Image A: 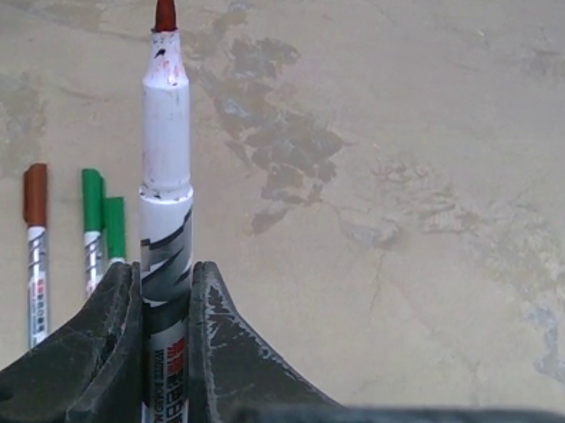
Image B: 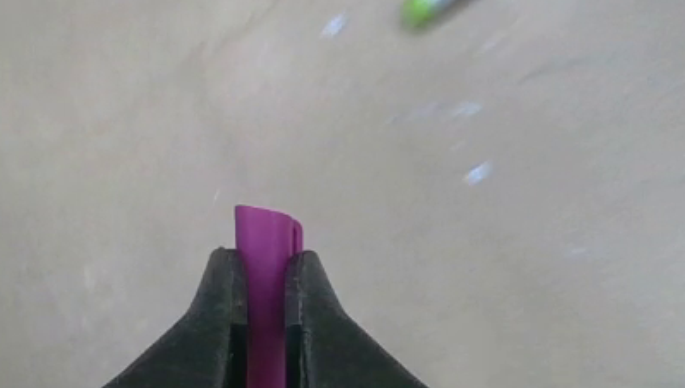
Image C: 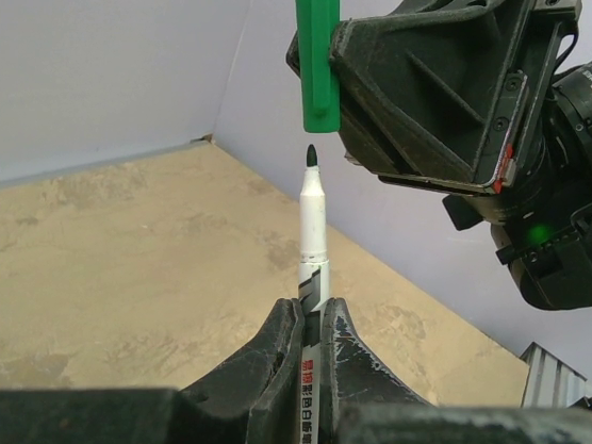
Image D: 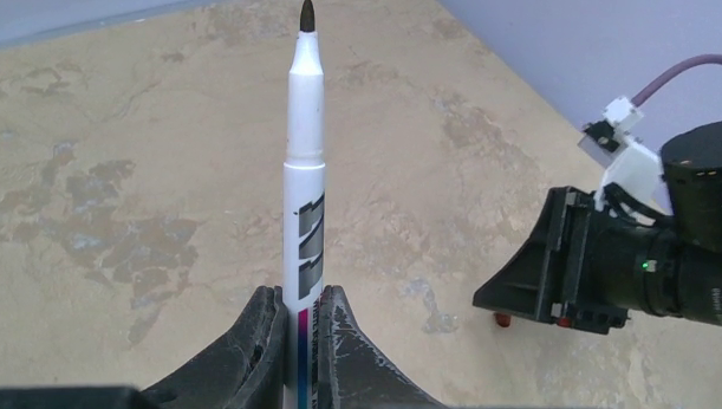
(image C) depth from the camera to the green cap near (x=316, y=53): 5.0 inches
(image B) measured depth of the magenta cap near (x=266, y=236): 5.3 inches
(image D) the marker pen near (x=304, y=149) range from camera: 4.5 inches
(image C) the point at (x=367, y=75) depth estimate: 5.3 inches
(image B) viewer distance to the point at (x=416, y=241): 9.6 inches
